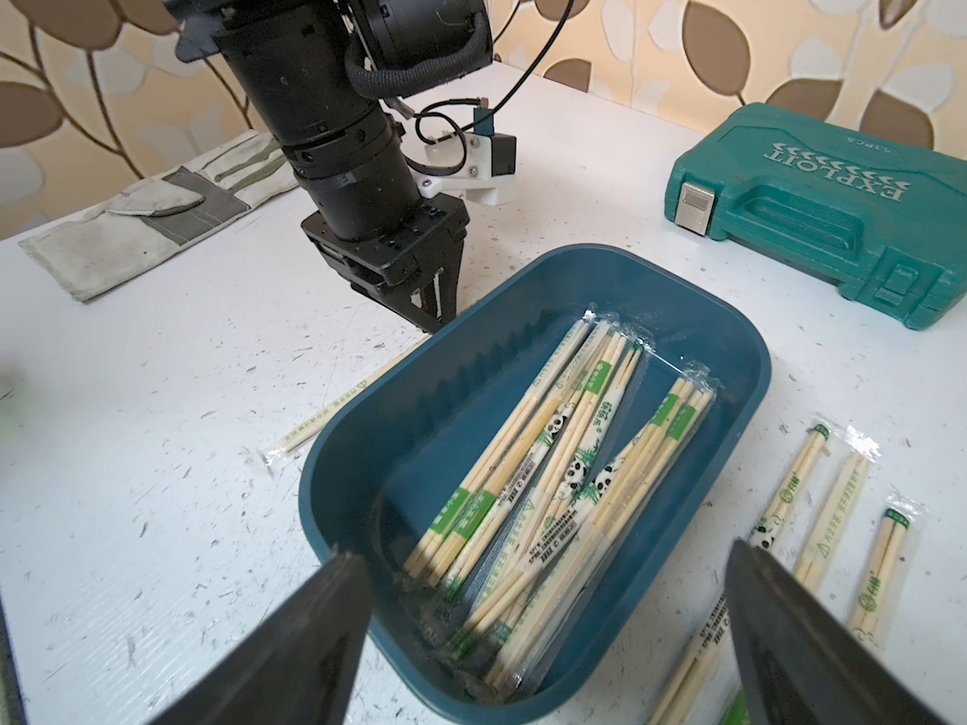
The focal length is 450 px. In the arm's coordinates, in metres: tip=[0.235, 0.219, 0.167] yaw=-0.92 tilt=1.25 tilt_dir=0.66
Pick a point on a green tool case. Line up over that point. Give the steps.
Green tool case: at (867, 211)
Spot straight below the gripper: (545, 677)
Gap right in the image ≈ 0.268 m
Gap up in the image ≈ 0.299 m
Image right, in the arm's axes = (cos(yaw), sin(yaw)) = (cos(-0.92), sin(-0.92)) = (0.606, -0.796)
Image up, in the arm's axes = (-sin(yaw), cos(yaw)) = (0.796, 0.606)
Move = gap right · image right + gap up · image up = 0.268 · (0.606, -0.796) + 0.299 · (0.796, 0.606) = (0.400, -0.032) m
Target = tip + move = (0.235, 0.219) + (0.400, -0.032) = (0.635, 0.187) m
Length of the move = √(0.400² + (-0.032)²) = 0.401 m
Already lined up (within 0.02 m)? 0.401 ≥ 0.02, so no
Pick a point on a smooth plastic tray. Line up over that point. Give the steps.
Smooth plastic tray: at (394, 454)
Spot straight below the gripper: (545, 677)
Gap right in the image ≈ -0.093 m
Gap up in the image ≈ 0.110 m
Image right, in the arm's axes = (cos(yaw), sin(yaw)) = (cos(-0.92), sin(-0.92)) = (0.606, -0.796)
Image up, in the arm's axes = (-sin(yaw), cos(yaw)) = (0.796, 0.606)
Move = gap right · image right + gap up · image up = -0.093 · (0.606, -0.796) + 0.110 · (0.796, 0.606) = (0.031, 0.141) m
Target = tip + move = (0.235, 0.219) + (0.031, 0.141) = (0.266, 0.360) m
Length of the move = √(0.031² + 0.141²) = 0.144 m
Already lined up (within 0.02 m)? 0.144 ≥ 0.02, so no
